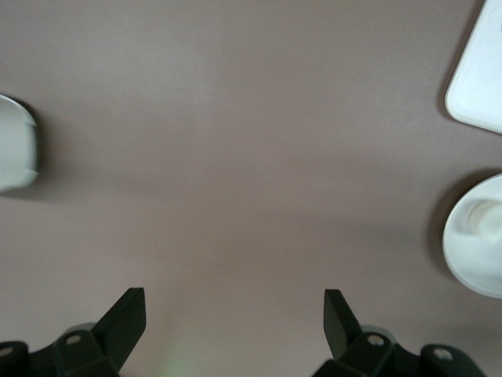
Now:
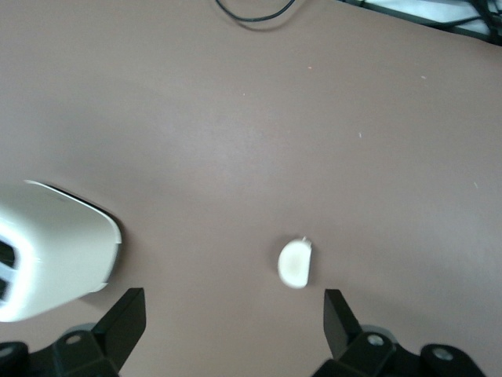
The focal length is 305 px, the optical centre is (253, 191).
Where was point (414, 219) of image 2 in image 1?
[319, 19]
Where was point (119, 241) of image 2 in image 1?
[31, 121]
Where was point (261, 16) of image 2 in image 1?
out of view
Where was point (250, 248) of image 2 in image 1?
[171, 91]
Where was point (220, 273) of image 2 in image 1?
[148, 126]
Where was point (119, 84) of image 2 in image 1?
out of view
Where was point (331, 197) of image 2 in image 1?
[236, 16]
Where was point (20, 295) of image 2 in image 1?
out of view
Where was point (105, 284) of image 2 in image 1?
[35, 171]
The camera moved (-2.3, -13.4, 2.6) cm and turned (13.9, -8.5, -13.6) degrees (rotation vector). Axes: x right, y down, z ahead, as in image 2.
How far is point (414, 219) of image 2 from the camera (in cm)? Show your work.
Match in image 1: (319, 19)
Lens distortion: small
Corrected for the turn = (319, 19) rotated by (-13.9, 8.5, 13.6) degrees = (389, 124)
Shift in y = 124 - 219 = -95 px
Pixels from centre = 124 - 191 = -67 px
Depth = (focal length * move down - pixels from centre * move ahead) / shift = (305 * (-13.4) - (-67) * 2.6) / (-95) = (-4087 - (-174.2)) / (-95) = -3912.8 / (-95) = 41.2 cm
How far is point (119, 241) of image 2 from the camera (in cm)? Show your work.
Match in image 1: (31, 121)
Lens distortion: small
Corrected for the turn = (31, 121) rotated by (-13.9, 8.5, 13.6) degrees = (112, 159)
Shift in y = 159 - 241 = -82 px
Pixels from centre = 159 - 191 = -32 px
Depth = (focal length * move down - pixels from centre * move ahead) / shift = (305 * (-13.4) - (-32) * 2.6) / (-82) = (-4087 - (-83.2)) / (-82) = -4003.8 / (-82) = 48.8 cm
